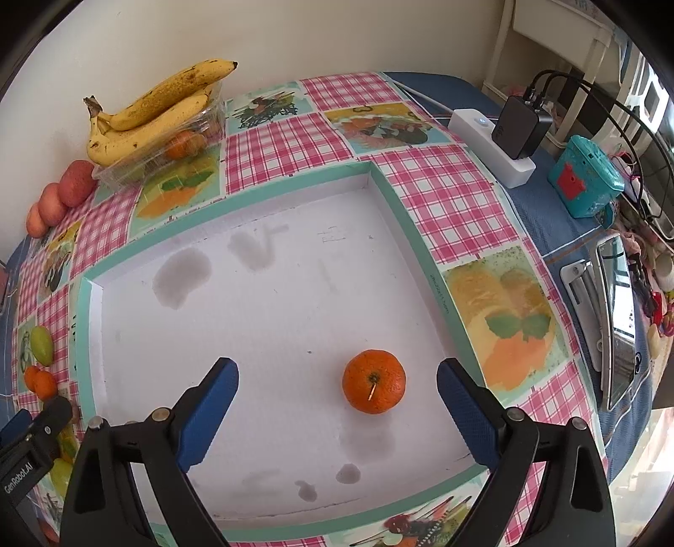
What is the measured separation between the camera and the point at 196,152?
240mm

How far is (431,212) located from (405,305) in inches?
3.52

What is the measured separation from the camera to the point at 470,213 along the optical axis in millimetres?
203

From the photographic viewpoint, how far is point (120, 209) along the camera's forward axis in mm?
223

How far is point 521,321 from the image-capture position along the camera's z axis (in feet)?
0.547

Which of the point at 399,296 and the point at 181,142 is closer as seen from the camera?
the point at 399,296

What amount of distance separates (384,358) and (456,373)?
1.97 inches

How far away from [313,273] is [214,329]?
0.082 meters

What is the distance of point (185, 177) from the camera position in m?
0.230

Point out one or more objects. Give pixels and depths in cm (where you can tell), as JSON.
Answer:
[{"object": "teal box", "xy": [586, 181]}, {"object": "tangerine", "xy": [374, 387], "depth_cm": 12.6}, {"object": "bananas", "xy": [156, 112], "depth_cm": 20.2}, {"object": "power strip", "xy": [491, 145], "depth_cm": 21.1}]

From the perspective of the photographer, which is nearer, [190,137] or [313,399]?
[313,399]

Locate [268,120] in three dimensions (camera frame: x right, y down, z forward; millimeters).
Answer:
(-86, -214, 271)

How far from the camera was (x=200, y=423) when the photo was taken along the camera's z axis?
0.070 m

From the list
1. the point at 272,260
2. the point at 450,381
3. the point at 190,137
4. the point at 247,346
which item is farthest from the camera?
the point at 190,137

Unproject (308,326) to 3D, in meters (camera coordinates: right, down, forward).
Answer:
(-0.018, 0.025, 0.168)

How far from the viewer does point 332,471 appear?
0.440 ft

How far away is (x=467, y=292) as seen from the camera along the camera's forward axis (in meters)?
0.177

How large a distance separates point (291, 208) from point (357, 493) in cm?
21.7
